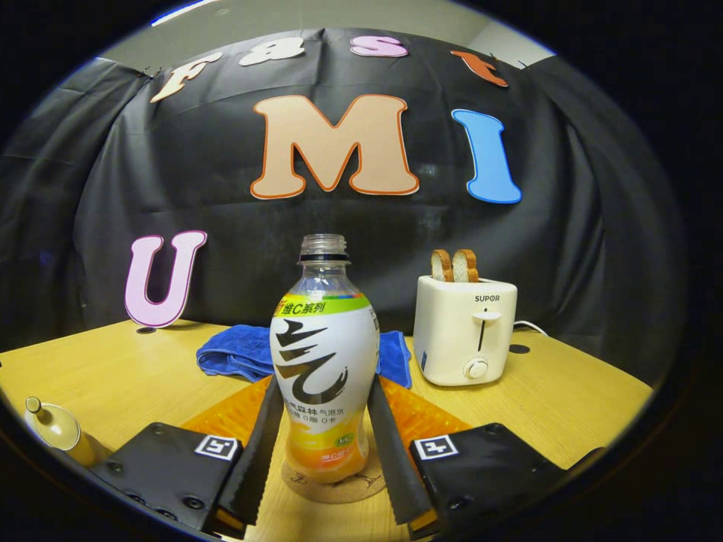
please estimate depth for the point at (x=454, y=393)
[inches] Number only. 11.1
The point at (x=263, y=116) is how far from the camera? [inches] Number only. 18.5
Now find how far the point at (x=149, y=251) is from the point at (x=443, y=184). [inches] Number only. 31.1
